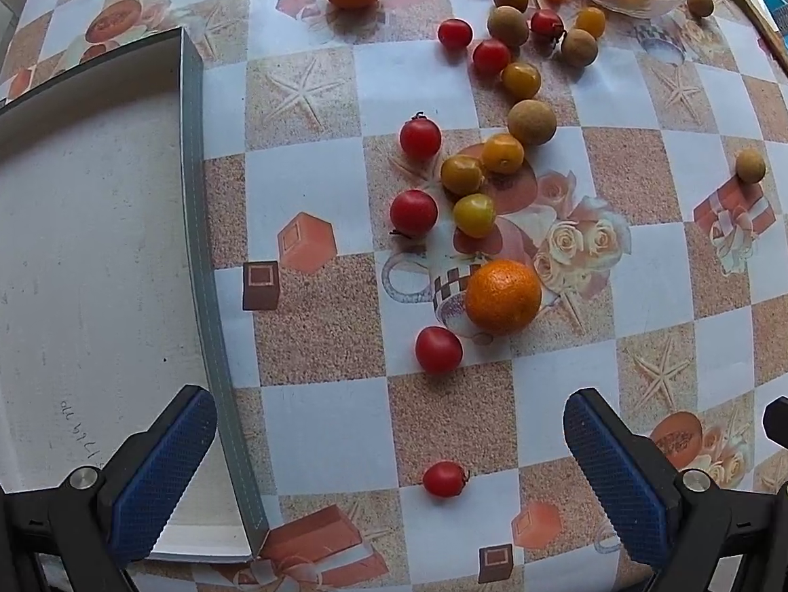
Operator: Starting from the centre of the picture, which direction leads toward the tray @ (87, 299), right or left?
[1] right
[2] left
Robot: 2
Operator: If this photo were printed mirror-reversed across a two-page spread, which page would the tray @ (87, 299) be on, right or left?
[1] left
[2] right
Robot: 2
